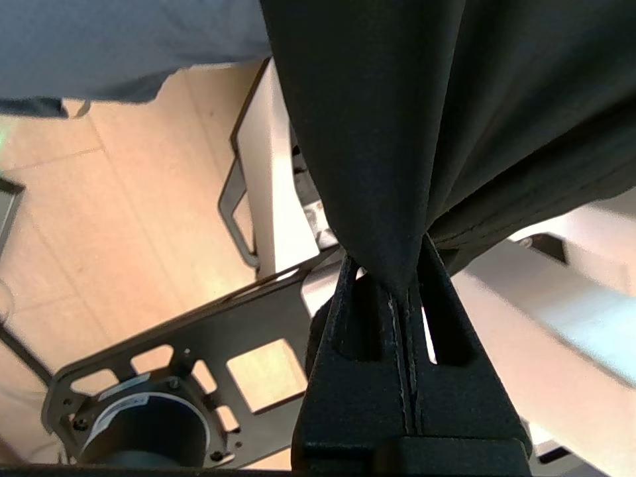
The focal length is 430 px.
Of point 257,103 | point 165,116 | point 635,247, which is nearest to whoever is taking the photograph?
point 635,247

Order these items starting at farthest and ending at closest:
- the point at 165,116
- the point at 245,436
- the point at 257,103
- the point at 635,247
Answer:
the point at 165,116, the point at 257,103, the point at 245,436, the point at 635,247

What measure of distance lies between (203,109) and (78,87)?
0.471 m

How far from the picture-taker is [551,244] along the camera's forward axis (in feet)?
1.228

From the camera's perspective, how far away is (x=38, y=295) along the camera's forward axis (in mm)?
974

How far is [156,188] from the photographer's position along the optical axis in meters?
0.906

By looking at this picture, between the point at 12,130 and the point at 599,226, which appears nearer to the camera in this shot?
the point at 599,226

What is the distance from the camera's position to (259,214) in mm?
727

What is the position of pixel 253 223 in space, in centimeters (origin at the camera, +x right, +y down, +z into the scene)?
(-10.7, -2.5, 74.0)

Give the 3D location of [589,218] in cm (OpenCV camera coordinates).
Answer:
(19.7, -1.5, 29.9)

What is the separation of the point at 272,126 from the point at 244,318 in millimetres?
374

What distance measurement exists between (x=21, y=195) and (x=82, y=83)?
602mm

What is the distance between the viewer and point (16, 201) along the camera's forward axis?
861 millimetres

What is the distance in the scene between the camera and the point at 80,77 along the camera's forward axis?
37.5 centimetres

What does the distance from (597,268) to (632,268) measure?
0.149 feet

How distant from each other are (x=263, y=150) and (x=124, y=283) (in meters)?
0.539

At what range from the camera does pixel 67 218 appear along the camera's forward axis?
0.900 m

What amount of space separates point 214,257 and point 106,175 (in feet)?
0.922

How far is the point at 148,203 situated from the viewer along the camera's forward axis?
0.917 metres

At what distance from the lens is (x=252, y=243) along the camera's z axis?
773mm

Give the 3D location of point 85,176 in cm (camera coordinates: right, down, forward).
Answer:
(-44.5, -11.9, 86.3)

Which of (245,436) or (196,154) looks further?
(196,154)

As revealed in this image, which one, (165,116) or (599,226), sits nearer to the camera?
(599,226)
